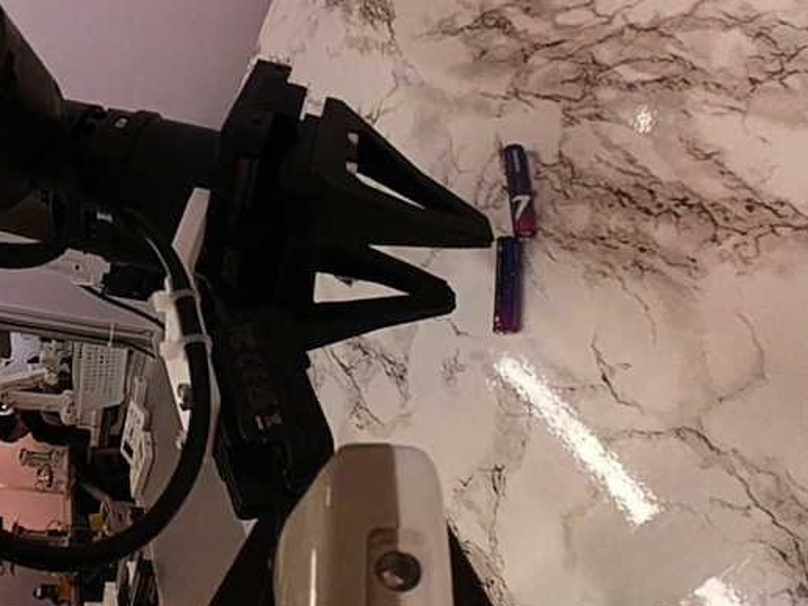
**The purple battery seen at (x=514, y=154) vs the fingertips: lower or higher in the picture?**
Higher.

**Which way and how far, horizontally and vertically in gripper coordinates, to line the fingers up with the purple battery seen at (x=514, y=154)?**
Right by 3.1 inches; up by 1.1 inches.

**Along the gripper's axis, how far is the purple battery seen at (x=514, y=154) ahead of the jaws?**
6.6 inches.

